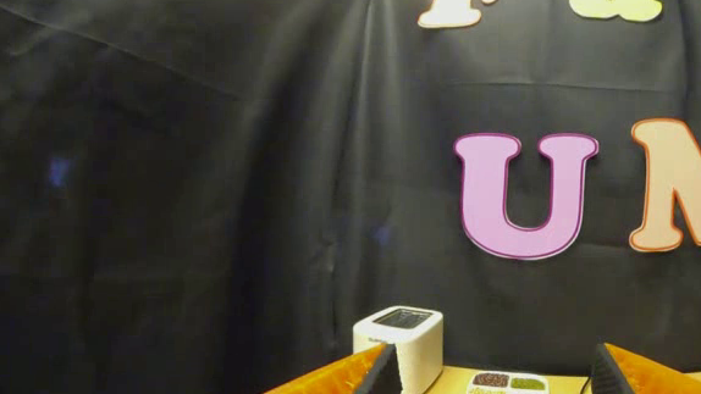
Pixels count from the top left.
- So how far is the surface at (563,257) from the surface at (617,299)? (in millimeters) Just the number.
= 149
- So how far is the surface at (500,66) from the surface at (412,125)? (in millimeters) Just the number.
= 237
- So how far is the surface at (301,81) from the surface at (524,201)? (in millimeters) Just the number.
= 544
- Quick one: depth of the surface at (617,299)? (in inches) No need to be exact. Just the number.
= 24
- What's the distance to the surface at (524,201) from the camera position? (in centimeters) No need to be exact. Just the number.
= 69
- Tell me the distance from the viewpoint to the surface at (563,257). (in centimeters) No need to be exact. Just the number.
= 65
